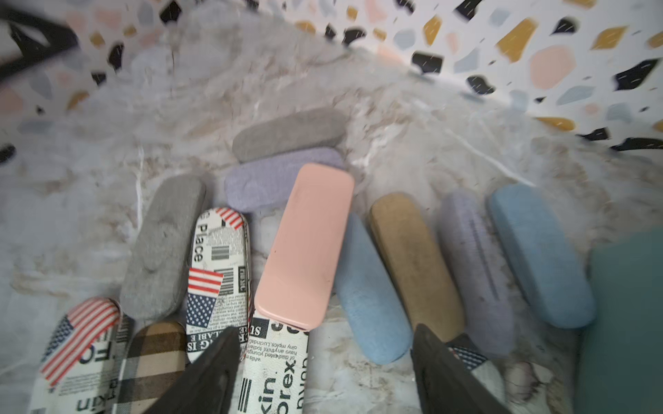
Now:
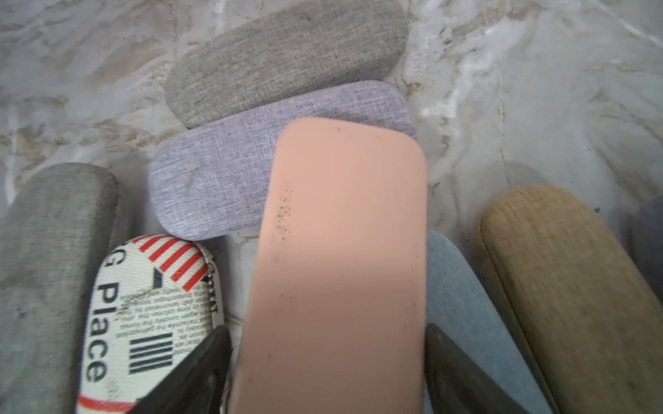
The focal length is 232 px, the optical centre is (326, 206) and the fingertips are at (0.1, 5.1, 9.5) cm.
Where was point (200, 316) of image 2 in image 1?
[240, 240]
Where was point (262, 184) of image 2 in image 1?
[275, 188]
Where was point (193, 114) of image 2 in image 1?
[246, 156]
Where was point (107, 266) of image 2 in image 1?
[201, 218]
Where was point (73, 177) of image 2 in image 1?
[189, 180]
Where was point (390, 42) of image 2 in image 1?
[335, 133]
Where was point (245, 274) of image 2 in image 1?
[262, 231]
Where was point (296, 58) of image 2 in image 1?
[294, 136]
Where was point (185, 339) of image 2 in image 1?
[234, 249]
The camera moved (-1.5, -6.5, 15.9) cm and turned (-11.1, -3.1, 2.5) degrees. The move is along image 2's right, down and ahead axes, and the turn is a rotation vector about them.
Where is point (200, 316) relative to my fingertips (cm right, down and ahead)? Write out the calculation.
In image 1: (240, 240)
Lens distortion: small
Without the rotation = (240, 240) rotated by (11.1, 3.1, -2.5) degrees = (255, 198)
Parallax in y = 198 - 316 = -118 px
Pixels from centre = 198 - 206 = -8 px
Depth = (focal length × move down - pixels from centre × move ahead) / parallax = (232 × (-6.5) - (-8) × 15.9) / (-118) = (-1508 - (-127.2)) / (-118) = -1380.8 / (-118) = 11.7 cm
Right of the camera ≈ -6.4 cm
Down from the camera ≈ 5.2 cm
Offset = (right, down, depth) - fingertips = (-6.4, 5.2, 11.7) - (0.1, 5.1, 9.5) = (-6.5, 0.1, 2.2) cm
If I closed now, would that point be between the fingertips? no
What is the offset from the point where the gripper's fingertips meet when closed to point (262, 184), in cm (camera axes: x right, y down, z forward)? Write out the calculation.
In image 1: (275, 188)
Lens distortion: small
Without the rotation = (275, 188) rotated by (11.1, 3.1, -2.5) degrees = (285, 144)
Parallax in y = 144 - 184 = -40 px
Pixels from centre = 144 - 206 = -62 px
Depth = (focal length × move down - pixels from centre × move ahead) / parallax = (232 × (-6.5) - (-62) × 15.9) / (-40) = (-1508 - (-985.8)) / (-40) = -522.2 / (-40) = 13.1 cm
Right of the camera = (x - centre x) × depth / focal length = (262 - 326) × 13.1 / 232 = -3.6 cm
Down from the camera = (y - centre y) × depth / focal length = (184 - 206) × 13.1 / 232 = -1.2 cm
Offset = (right, down, depth) - fingertips = (-3.6, -1.2, 13.1) - (0.1, 5.1, 9.5) = (-3.7, -6.3, 3.6) cm
If I closed now, would that point be between the fingertips? no
